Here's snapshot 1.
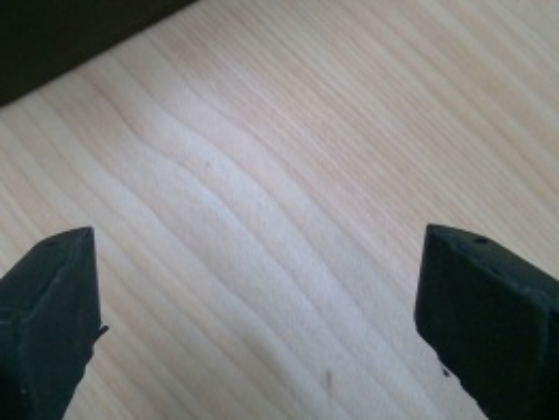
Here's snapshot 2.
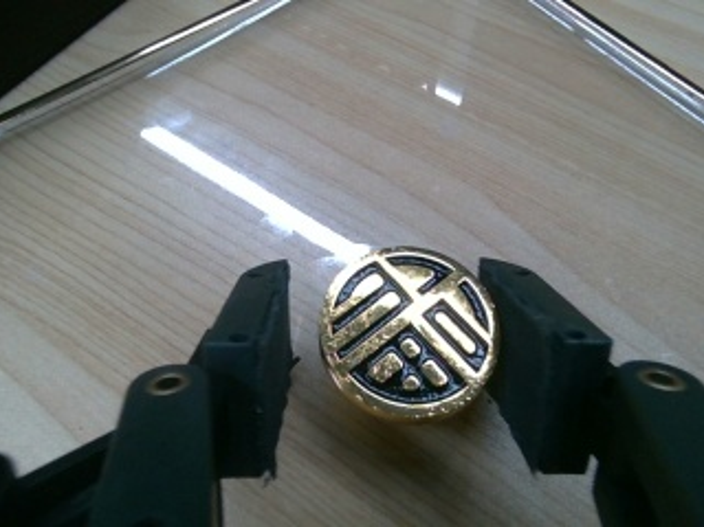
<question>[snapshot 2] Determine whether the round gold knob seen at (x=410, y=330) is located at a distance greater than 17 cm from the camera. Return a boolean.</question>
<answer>False</answer>
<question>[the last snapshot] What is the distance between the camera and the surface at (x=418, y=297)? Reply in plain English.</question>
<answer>Roughly 8.6 cm.</answer>
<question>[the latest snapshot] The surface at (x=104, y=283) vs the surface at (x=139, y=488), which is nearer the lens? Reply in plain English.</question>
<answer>The surface at (x=139, y=488) is closest.</answer>
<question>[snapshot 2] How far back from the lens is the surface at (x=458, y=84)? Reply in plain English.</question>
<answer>15.4 cm or so.</answer>
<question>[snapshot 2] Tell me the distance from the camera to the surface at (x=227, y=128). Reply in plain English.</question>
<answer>Depth: 14.5 cm.</answer>
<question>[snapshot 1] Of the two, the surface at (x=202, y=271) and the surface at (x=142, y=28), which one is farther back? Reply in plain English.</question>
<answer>That's the surface at (x=142, y=28).</answer>
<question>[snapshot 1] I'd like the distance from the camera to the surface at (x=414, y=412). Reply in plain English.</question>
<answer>That's 14.3 cm.</answer>
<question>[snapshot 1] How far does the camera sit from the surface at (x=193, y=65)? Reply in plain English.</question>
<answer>Roughly 16.6 cm from the viewpoint.</answer>
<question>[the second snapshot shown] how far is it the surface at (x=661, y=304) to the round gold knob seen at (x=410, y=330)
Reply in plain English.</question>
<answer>Best guess: 7.8 cm.</answer>
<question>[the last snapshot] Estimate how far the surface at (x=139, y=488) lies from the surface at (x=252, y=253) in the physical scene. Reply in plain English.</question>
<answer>About 8.2 cm.</answer>
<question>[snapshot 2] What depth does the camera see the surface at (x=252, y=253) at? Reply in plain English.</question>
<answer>The surface at (x=252, y=253) sits about 12.6 cm away.</answer>
